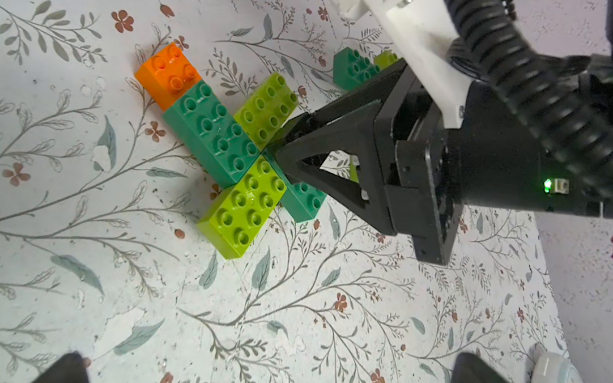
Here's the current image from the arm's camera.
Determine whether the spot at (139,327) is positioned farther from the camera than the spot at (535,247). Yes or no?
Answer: No
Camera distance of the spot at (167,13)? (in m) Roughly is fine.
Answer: Somewhere near 0.28 m.
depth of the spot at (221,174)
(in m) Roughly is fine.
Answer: Roughly 0.25 m.
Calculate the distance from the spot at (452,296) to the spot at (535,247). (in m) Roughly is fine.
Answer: roughly 0.31 m
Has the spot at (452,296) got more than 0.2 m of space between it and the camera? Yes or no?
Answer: Yes
